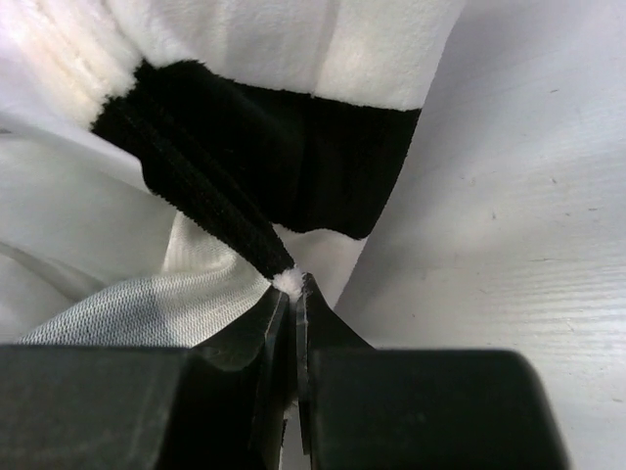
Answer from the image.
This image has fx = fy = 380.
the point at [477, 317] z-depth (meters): 0.183
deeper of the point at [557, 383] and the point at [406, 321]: point at [406, 321]
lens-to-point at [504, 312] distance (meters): 0.177
